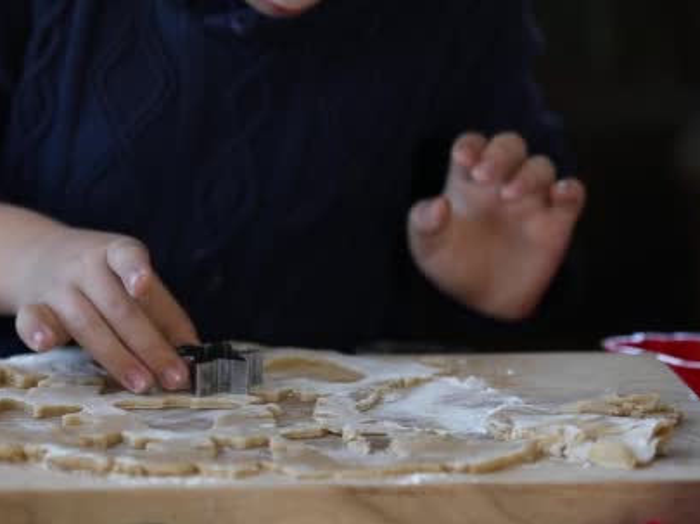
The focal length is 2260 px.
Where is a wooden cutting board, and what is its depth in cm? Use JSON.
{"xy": [322, 505], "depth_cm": 90.5}
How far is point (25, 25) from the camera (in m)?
1.229
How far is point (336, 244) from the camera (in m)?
1.316
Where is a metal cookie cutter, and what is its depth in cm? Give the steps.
Pixel: (222, 369)
Edges: (178, 353), (261, 372)
Size in pixels = √((261 - 178)² + (372 - 353)²) = 85 px
Physical size ≈ 3.9 cm
Depth = focal length × physical size / size in pixels = 2260 × 3.9 / 85 = 103.7 cm
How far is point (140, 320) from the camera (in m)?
1.058
